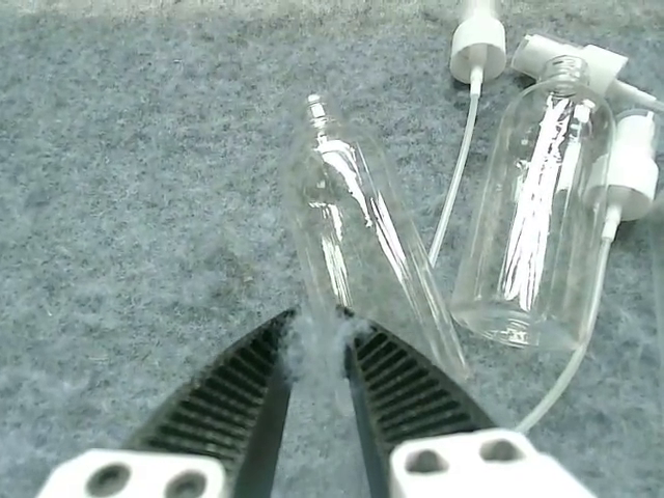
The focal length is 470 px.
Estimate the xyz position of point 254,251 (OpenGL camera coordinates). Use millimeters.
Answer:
(-30, -1, -183)

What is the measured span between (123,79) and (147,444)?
18.0 centimetres

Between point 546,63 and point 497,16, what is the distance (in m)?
0.045

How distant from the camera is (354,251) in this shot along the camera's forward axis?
0.564 feet

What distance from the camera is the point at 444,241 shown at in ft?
0.605

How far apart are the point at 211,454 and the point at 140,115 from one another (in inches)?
6.54

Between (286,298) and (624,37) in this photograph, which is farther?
(624,37)

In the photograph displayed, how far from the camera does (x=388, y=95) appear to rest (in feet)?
0.684

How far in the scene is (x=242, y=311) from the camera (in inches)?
6.87

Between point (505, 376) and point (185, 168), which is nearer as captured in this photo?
point (505, 376)

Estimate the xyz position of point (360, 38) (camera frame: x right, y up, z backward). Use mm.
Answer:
(14, 98, -220)

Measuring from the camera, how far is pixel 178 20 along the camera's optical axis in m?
0.224

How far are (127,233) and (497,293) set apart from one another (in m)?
0.141

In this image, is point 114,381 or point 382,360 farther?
point 114,381

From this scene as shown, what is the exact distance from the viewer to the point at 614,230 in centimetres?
17.5

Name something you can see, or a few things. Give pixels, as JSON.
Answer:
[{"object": "topless clear bottle", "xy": [353, 222]}]

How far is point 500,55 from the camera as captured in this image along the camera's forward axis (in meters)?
0.195

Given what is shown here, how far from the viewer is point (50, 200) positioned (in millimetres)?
191
